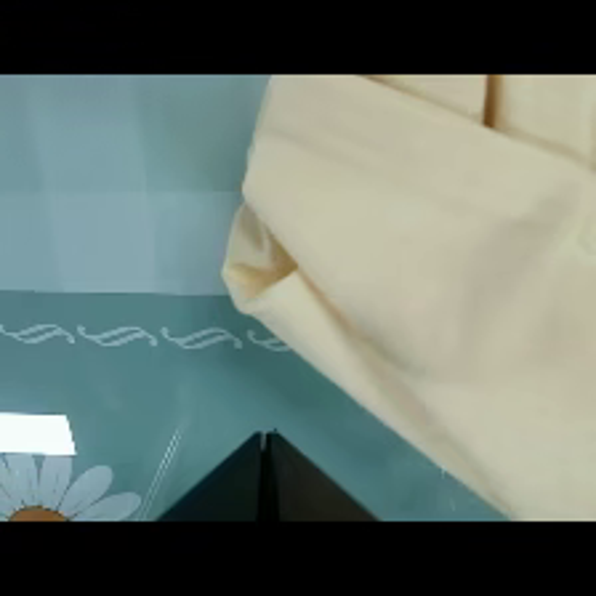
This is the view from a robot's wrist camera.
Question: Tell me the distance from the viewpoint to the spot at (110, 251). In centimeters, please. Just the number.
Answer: 25.0

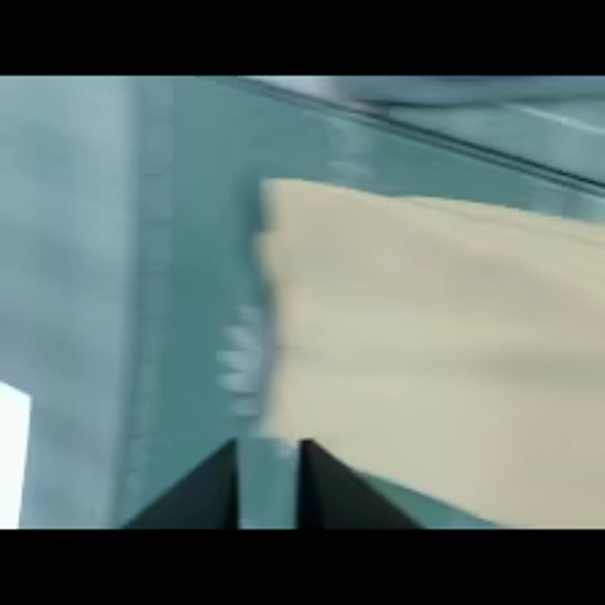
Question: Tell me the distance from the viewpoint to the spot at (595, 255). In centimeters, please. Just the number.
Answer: 35.9

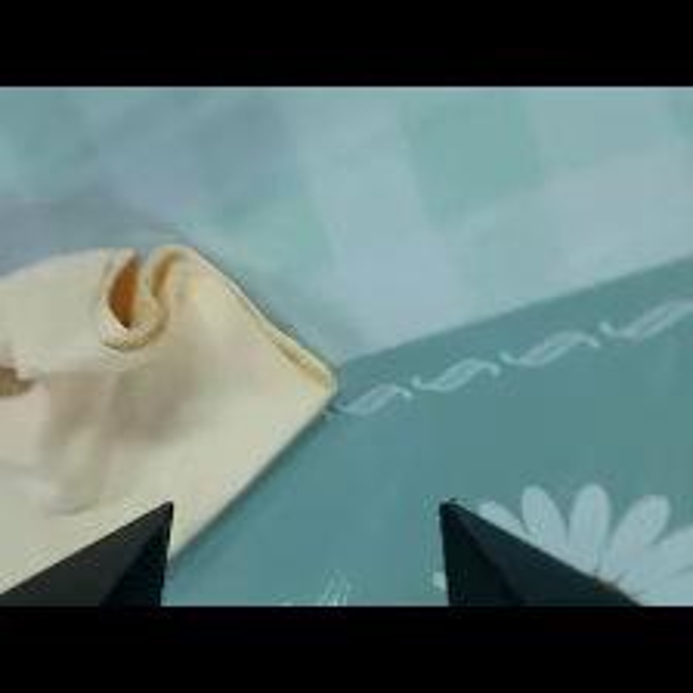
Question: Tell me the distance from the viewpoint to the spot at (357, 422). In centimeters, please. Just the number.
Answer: 31.2

